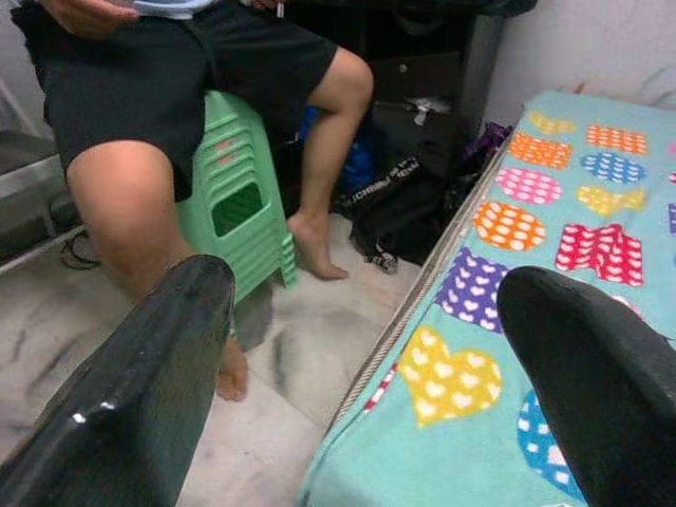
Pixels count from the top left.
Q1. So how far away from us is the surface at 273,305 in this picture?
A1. 1100 mm.

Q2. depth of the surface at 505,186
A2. 818 mm.

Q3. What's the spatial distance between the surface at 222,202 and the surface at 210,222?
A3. 68 mm.

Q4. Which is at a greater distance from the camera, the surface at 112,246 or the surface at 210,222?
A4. The surface at 210,222.

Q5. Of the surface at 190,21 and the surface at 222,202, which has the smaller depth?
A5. The surface at 190,21.

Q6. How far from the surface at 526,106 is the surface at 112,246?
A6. 1068 mm.

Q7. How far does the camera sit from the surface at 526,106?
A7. 1155 mm.

